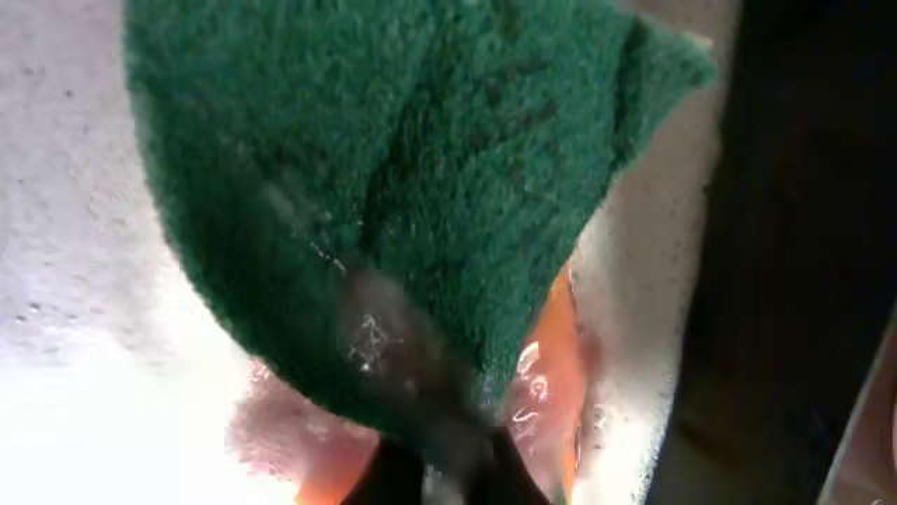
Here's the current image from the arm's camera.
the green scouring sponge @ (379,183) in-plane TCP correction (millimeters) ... left: 11 / up: 51
